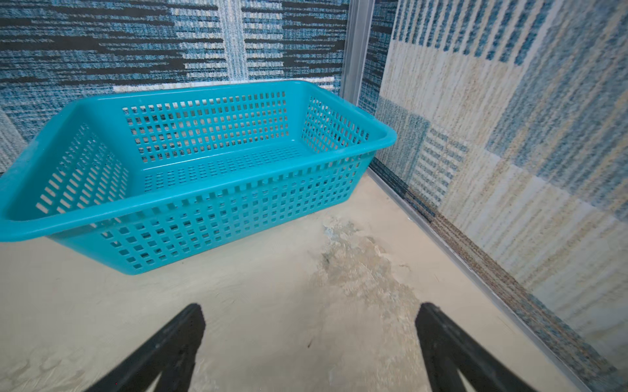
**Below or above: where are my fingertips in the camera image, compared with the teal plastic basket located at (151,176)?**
In the camera image, the fingertips are below the teal plastic basket located at (151,176).

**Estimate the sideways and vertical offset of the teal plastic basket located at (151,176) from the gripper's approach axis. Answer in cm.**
The gripper should go 25.3 cm left and 4.4 cm down.

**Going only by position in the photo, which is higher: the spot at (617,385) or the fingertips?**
In the photo, the fingertips appear higher than the spot at (617,385).

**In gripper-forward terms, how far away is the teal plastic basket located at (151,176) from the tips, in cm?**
25.9 cm along the approach axis.

